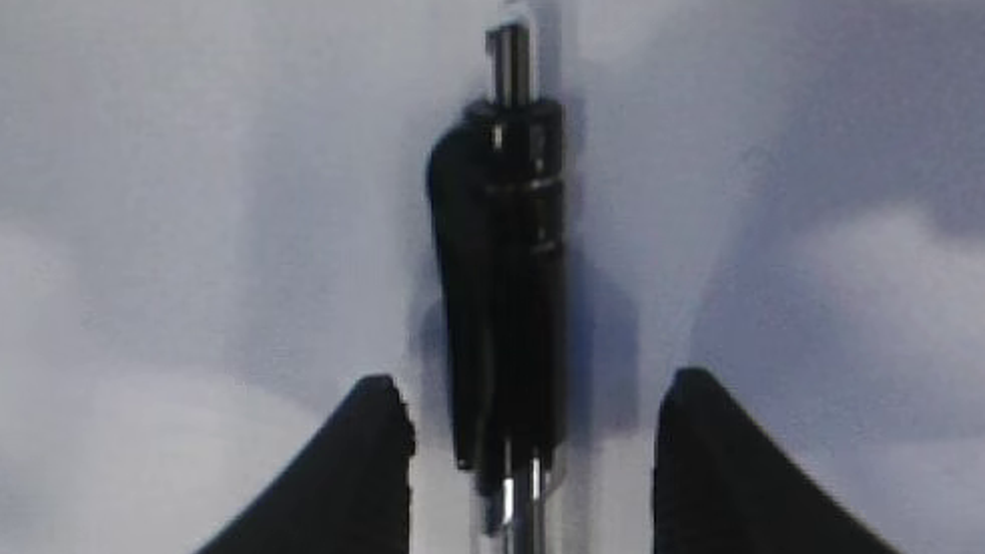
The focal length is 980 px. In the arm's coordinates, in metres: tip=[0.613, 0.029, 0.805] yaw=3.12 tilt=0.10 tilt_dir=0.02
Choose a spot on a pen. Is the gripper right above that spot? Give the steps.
Pen: at (516, 273)
Where the gripper would land: (524, 401)
Offset right in the image ≈ 0.000 m
Offset up in the image ≈ 0.019 m
Image right, in the arm's axes = (cos(yaw), sin(yaw)) = (cos(3.12), sin(3.12)) = (-1.000, 0.022)
Image up, in the arm's axes = (-sin(yaw), cos(yaw)) = (-0.022, -1.000)
Move = offset right × image right + offset up × image up = 0.000 × (-1.000, 0.022) + 0.019 × (-0.022, -1.000) = (0.000, -0.019) m
New position = tip + move = (0.613, 0.029) + (0.000, -0.019) = (0.613, 0.010) m
Distance to move = √(0.000² + (-0.019)²) = 0.019 m
Lined up (within 0.02 m)? 0.019 < 0.02, so yes
